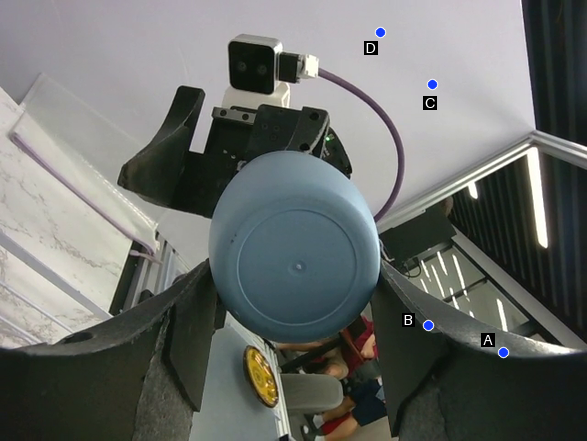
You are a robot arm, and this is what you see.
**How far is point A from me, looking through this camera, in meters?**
Somewhere near 0.053 m.

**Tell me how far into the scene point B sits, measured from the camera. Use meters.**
Roughly 0.081 m from the viewpoint.

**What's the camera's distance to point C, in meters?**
Around 0.799 m.

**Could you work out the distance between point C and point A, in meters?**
Roughly 0.857 m in a straight line.

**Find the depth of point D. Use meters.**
Point D sits about 0.715 m away.

